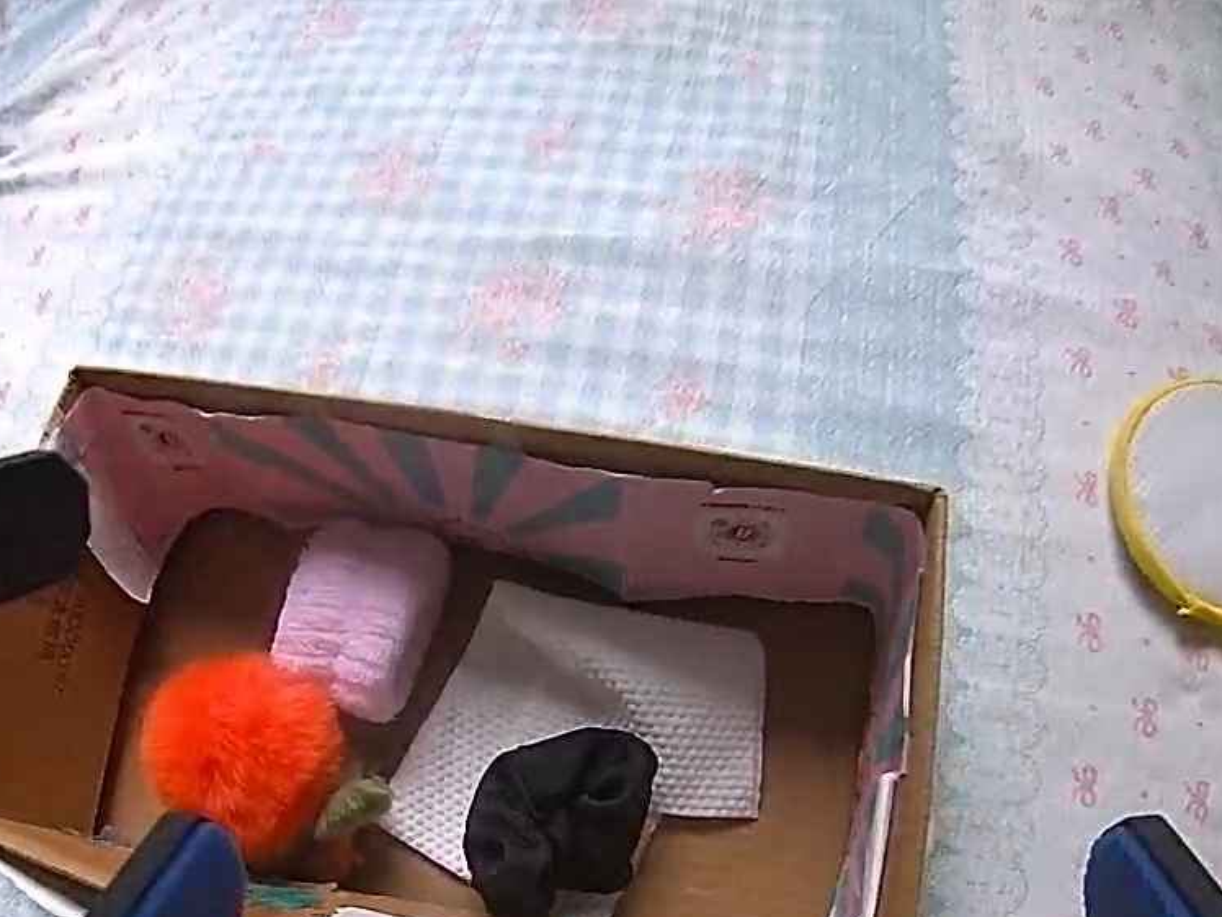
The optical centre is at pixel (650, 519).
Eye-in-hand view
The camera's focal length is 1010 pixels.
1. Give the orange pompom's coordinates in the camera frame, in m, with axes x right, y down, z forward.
(-0.139, 0.068, 0.312)
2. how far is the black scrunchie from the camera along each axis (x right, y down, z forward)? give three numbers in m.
(-0.032, 0.095, 0.325)
